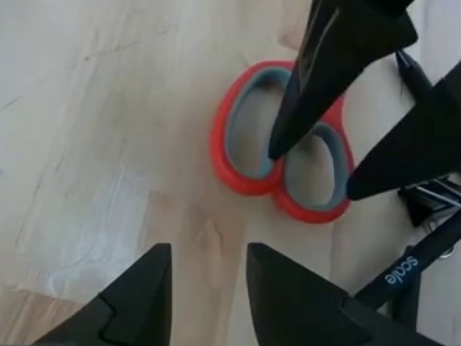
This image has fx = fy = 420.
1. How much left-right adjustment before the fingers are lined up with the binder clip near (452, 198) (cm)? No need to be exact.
right: 12 cm
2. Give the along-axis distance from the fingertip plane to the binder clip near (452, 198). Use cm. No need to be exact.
about 9 cm
